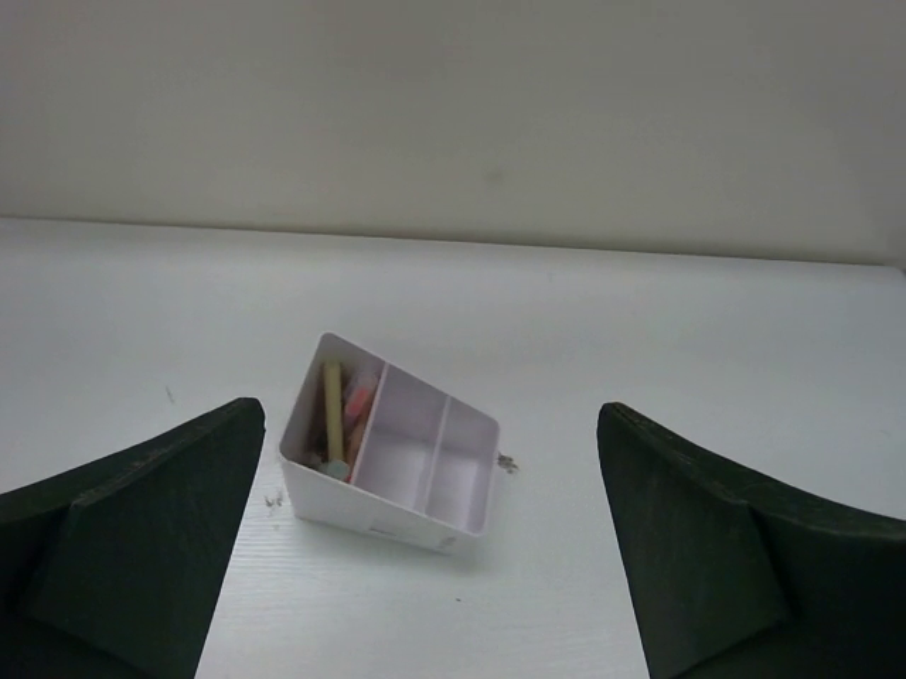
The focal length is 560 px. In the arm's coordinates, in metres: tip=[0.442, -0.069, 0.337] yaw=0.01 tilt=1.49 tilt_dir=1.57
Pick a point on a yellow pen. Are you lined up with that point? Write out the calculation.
Yellow pen: at (333, 410)
Spot straight below the gripper: (355, 612)
Offset right in the picture ≈ -0.033 m
Offset up in the picture ≈ 0.118 m
Picture right, in the arm's axes = (cos(yaw), sin(yaw)) = (cos(0.01), sin(0.01)) = (1.000, 0.010)
Picture up, in the arm's axes = (-sin(yaw), cos(yaw)) = (-0.010, 1.000)
Move = offset right × picture right + offset up × picture up = -0.033 × (1.000, 0.010) + 0.118 × (-0.010, 1.000) = (-0.034, 0.118) m
Target = tip + move = (0.442, -0.069) + (-0.034, 0.118) = (0.408, 0.049) m
Distance to move = √((-0.034)² + 0.118²) = 0.123 m
Lined up (within 0.02 m)? 0.123 ≥ 0.02, so no
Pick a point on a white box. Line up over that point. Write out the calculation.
White box: at (426, 488)
Spot straight below the gripper: (355, 612)
Offset right in the picture ≈ 0.047 m
Offset up in the picture ≈ 0.092 m
Picture right, in the arm's axes = (cos(yaw), sin(yaw)) = (cos(0.01), sin(0.01)) = (1.000, 0.010)
Picture up, in the arm's axes = (-sin(yaw), cos(yaw)) = (-0.010, 1.000)
Move = offset right × picture right + offset up × picture up = 0.047 × (1.000, 0.010) + 0.092 × (-0.010, 1.000) = (0.046, 0.092) m
Target = tip + move = (0.442, -0.069) + (0.046, 0.092) = (0.488, 0.023) m
Distance to move = √(0.046² + 0.092²) = 0.103 m
Lined up already (within 0.02 m)? 0.103 ≥ 0.02, so no
